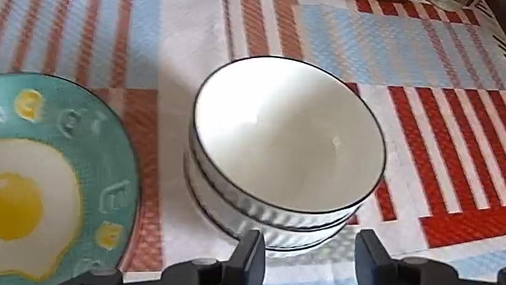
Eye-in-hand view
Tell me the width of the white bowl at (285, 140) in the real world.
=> 0.116m
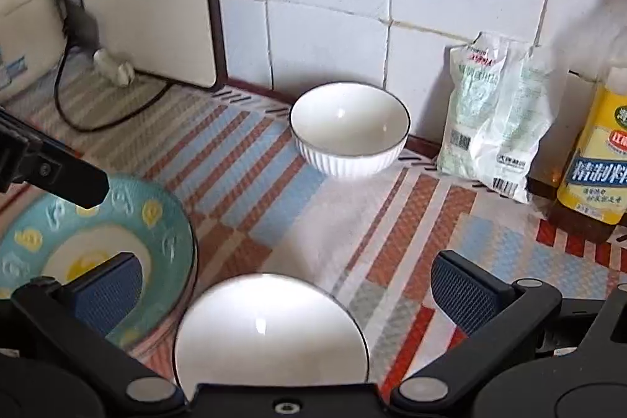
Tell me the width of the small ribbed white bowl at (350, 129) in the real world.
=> 0.115m
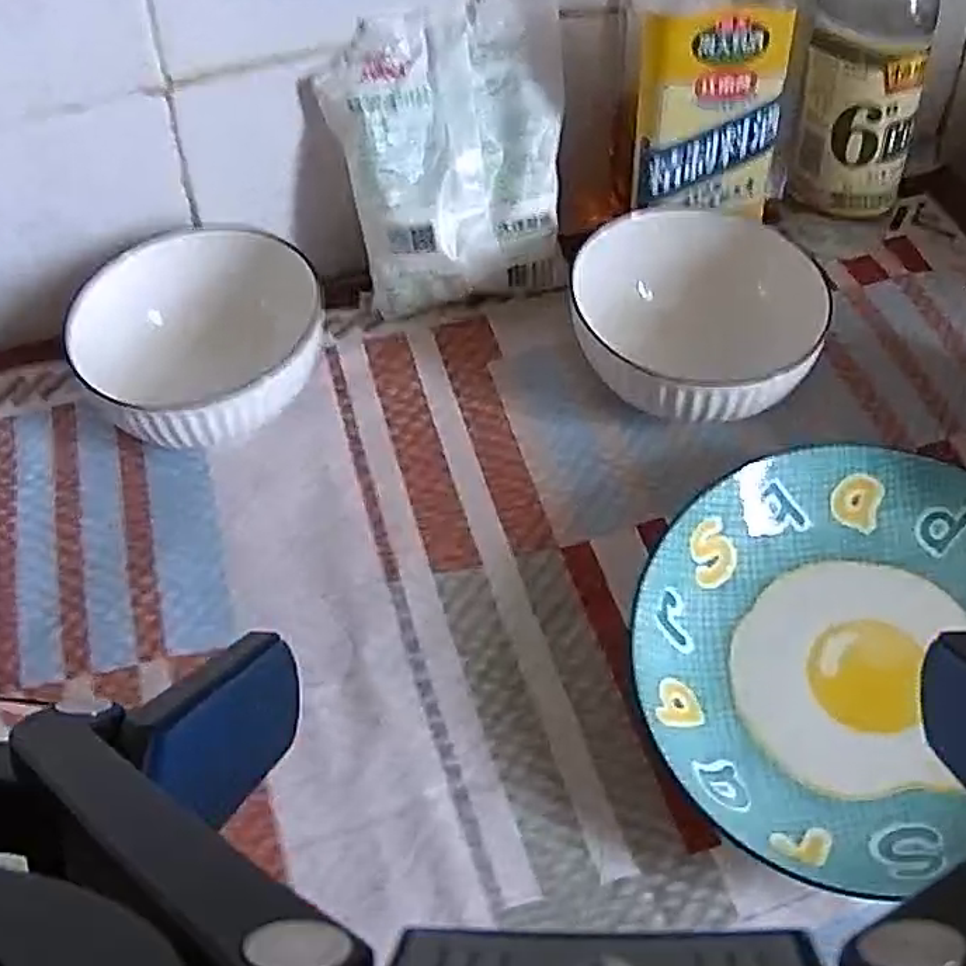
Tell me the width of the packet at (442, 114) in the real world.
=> 0.103m
